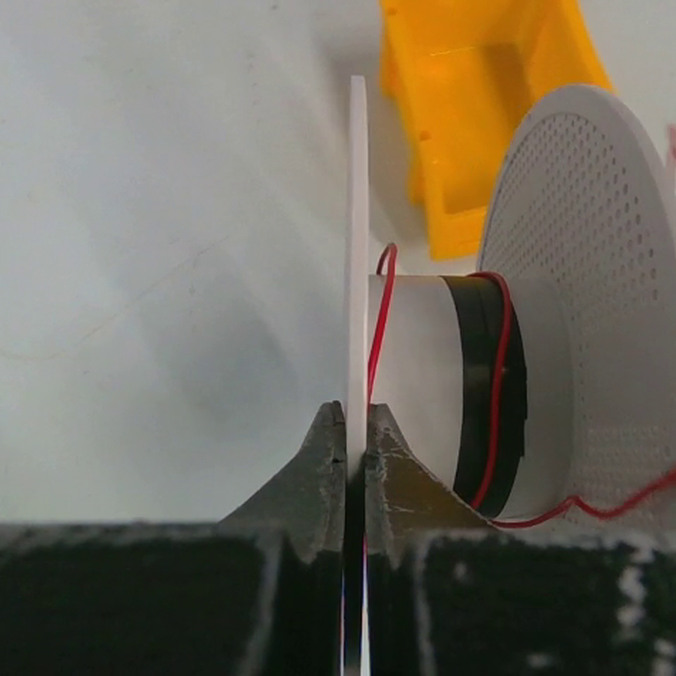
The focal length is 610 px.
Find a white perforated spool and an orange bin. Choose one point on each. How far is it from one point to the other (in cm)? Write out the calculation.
White perforated spool: pixel (585, 242), depth ~ 15.8 cm
Orange bin: pixel (480, 50), depth ~ 44.7 cm
Difference across the image ~ 18.7 cm
Depth difference = 44.7 - 15.8 = 28.9 cm
Total distance = sqrt(difference across the image**2 + depth difference**2) = sqrt(18.7**2 + 28.9**2) = 34.4 cm
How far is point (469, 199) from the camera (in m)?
0.41
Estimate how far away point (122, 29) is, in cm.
45.5
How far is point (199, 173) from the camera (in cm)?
42.2
